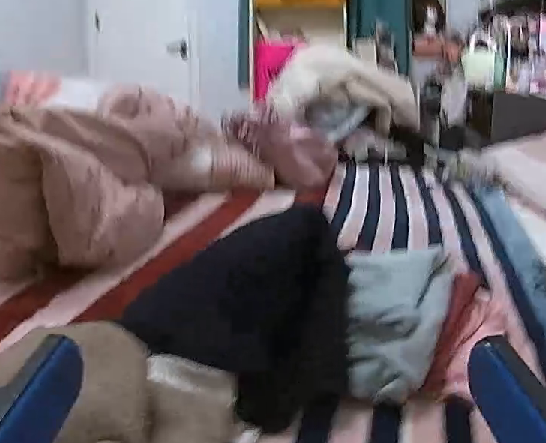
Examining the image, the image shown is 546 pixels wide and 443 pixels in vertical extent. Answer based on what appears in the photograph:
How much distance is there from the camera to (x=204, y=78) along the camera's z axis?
327.1cm

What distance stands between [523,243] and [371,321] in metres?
0.58

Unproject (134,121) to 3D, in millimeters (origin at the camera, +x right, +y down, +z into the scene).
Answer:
(-276, -197, 875)

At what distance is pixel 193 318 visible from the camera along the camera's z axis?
0.44 metres

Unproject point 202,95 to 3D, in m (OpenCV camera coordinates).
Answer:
(-0.523, -0.935, 3.315)

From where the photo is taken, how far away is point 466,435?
1.274 ft

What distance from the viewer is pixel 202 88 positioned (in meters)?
3.30

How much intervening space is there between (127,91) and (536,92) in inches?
57.04

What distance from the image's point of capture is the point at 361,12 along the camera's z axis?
2.81 meters

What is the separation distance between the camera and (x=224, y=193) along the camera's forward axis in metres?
1.17

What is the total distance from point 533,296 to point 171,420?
0.59 metres

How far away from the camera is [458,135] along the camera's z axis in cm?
191.5

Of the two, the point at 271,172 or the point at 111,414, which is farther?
the point at 271,172

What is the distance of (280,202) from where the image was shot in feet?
3.70

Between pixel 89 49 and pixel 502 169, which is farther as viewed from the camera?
pixel 89 49

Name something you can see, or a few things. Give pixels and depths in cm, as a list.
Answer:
- dark navy garment (256,306): 43.4 cm

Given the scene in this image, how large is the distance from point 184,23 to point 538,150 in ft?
8.95

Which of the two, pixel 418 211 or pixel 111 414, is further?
pixel 418 211
